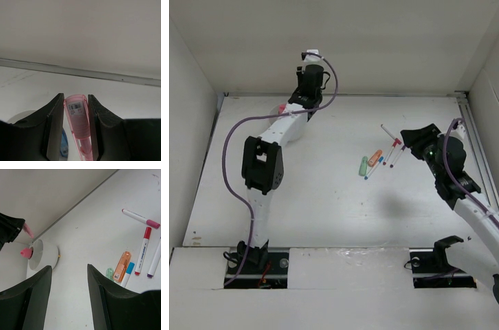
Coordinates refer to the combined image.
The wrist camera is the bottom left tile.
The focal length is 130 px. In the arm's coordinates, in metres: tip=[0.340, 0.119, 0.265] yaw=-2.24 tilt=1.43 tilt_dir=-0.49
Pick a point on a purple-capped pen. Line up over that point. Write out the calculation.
Purple-capped pen: pixel (158, 251)
Spot straight below the gripper: (156, 290)
Gap right in the picture ~ 0.027 m
Gap up in the picture ~ 0.083 m
Picture right, in the arm's axes = (cos(yaw), sin(yaw)) = (cos(-2.24), sin(-2.24)) = (-0.620, -0.784)
Picture up, in the arm's axes = (-sin(yaw), cos(yaw)) = (0.784, -0.620)
Move = gap right * picture right + gap up * picture up = 0.027 * (-0.620, -0.784) + 0.083 * (0.784, -0.620) = (0.048, -0.073) m
Target = tip + move = (0.340, 0.119) + (0.048, -0.073) = (0.388, 0.046) m
Distance to move = sqrt(0.048**2 + (-0.073)**2) = 0.087 m
Lined up already (within 0.02 m)? 0.087 >= 0.02, so no
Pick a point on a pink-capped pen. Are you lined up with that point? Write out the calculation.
Pink-capped pen: pixel (140, 219)
Spot straight below the gripper: (156, 290)
Gap right in the picture ~ 0.015 m, after correcting for the viewing angle (in raw pixels, the point is left of the landing spot)
Gap up in the picture ~ 0.181 m
Picture right, in the arm's axes = (cos(yaw), sin(yaw)) = (cos(-2.24), sin(-2.24)) = (-0.620, -0.784)
Picture up, in the arm's axes = (-sin(yaw), cos(yaw)) = (0.784, -0.620)
Move = gap right * picture right + gap up * picture up = 0.015 * (-0.620, -0.784) + 0.181 * (0.784, -0.620) = (0.133, -0.124) m
Target = tip + move = (0.340, 0.119) + (0.133, -0.124) = (0.473, -0.005) m
Distance to move = sqrt(0.133**2 + (-0.124)**2) = 0.182 m
Lined up (within 0.02 m)? 0.182 >= 0.02, so no
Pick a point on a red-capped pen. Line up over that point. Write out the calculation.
Red-capped pen: pixel (143, 251)
Spot straight below the gripper: (156, 290)
Gap right in the picture ~ -0.002 m
Gap up in the picture ~ 0.094 m
Picture right, in the arm's axes = (cos(yaw), sin(yaw)) = (cos(-2.24), sin(-2.24)) = (-0.620, -0.784)
Picture up, in the arm's axes = (-sin(yaw), cos(yaw)) = (0.784, -0.620)
Move = gap right * picture right + gap up * picture up = -0.002 * (-0.620, -0.784) + 0.094 * (0.784, -0.620) = (0.075, -0.057) m
Target = tip + move = (0.340, 0.119) + (0.075, -0.057) = (0.415, 0.062) m
Distance to move = sqrt(0.075**2 + (-0.057)**2) = 0.094 m
Lined up already (within 0.02 m)? 0.094 >= 0.02, so no
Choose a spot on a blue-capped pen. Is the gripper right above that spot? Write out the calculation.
Blue-capped pen: pixel (127, 273)
Spot straight below the gripper: (156, 290)
Gap right in the picture ~ -0.055 m
Gap up in the picture ~ 0.051 m
Picture right, in the arm's axes = (cos(yaw), sin(yaw)) = (cos(-2.24), sin(-2.24)) = (-0.620, -0.784)
Picture up, in the arm's axes = (-sin(yaw), cos(yaw)) = (0.784, -0.620)
Move = gap right * picture right + gap up * picture up = -0.055 * (-0.620, -0.784) + 0.051 * (0.784, -0.620) = (0.074, 0.012) m
Target = tip + move = (0.340, 0.119) + (0.074, 0.012) = (0.414, 0.131) m
Distance to move = sqrt(0.074**2 + 0.012**2) = 0.075 m
Lined up (within 0.02 m)? 0.075 >= 0.02, so no
